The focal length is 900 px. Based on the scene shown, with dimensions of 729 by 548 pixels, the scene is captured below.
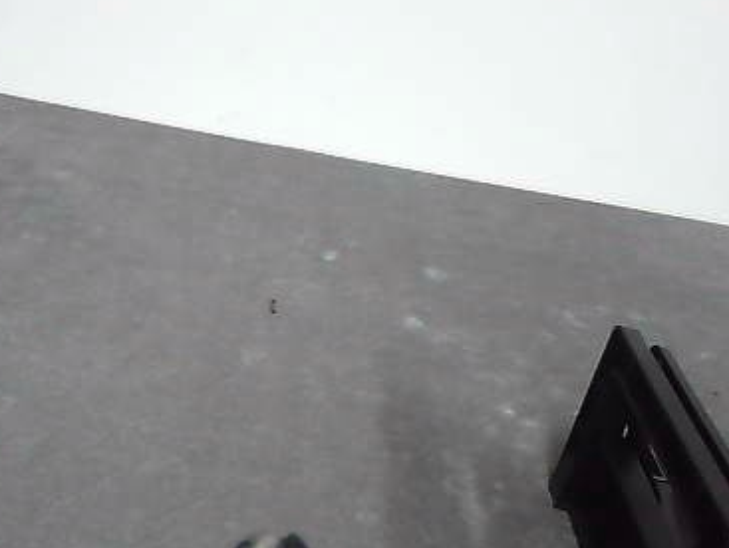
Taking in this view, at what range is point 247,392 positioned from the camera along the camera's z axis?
39.4 cm

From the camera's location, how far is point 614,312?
556 mm

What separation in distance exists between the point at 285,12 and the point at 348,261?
0.227m

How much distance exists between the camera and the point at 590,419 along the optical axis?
0.355m

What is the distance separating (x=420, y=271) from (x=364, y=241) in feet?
0.154

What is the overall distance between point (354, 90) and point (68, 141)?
21.6 centimetres

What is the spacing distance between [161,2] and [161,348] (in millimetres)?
352

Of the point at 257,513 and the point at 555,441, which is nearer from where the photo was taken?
the point at 257,513

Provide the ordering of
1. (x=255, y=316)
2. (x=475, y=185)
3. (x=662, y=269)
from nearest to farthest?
1. (x=255, y=316)
2. (x=662, y=269)
3. (x=475, y=185)

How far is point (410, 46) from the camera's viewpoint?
0.684m

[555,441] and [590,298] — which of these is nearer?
[555,441]

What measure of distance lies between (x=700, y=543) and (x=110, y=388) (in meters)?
0.235

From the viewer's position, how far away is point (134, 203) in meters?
0.562

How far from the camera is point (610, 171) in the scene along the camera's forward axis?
722mm

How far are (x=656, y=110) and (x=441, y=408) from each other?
0.382 metres

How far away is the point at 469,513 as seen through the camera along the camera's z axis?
35.0 cm

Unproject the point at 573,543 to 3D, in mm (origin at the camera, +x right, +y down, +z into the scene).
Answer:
(79, 103, 348)

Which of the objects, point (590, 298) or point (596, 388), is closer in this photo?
point (596, 388)

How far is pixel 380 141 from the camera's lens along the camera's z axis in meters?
0.712

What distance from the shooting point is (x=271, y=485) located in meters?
0.339

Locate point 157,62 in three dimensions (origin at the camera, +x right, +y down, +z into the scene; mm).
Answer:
(-157, -160, 687)

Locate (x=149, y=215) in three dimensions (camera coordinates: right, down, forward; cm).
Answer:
(-13.2, -3.7, 55.0)

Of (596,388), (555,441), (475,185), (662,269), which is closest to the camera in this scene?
(596,388)
